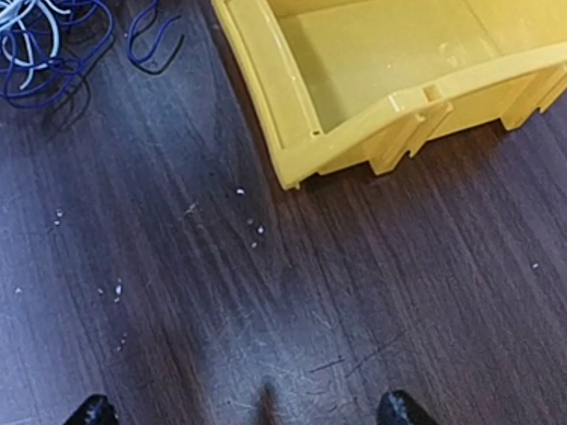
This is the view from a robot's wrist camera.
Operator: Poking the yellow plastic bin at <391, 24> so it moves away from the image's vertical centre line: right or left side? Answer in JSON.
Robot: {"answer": "left"}
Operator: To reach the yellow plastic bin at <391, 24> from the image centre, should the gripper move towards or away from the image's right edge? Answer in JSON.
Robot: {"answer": "towards"}
